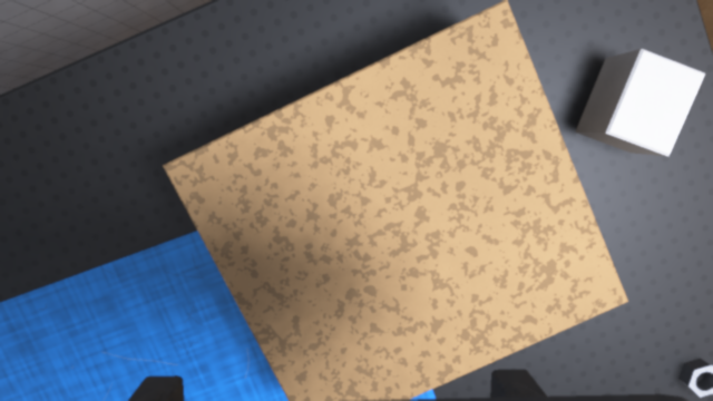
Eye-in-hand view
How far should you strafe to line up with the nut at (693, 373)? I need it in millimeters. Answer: 187 millimeters right
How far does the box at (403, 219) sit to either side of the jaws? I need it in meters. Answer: 0.03 meters right
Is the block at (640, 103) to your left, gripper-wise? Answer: No
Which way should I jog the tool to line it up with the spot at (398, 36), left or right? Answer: Right
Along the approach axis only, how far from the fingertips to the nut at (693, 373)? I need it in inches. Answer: ~5 inches
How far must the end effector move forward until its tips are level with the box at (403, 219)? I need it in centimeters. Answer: ~7 centimeters
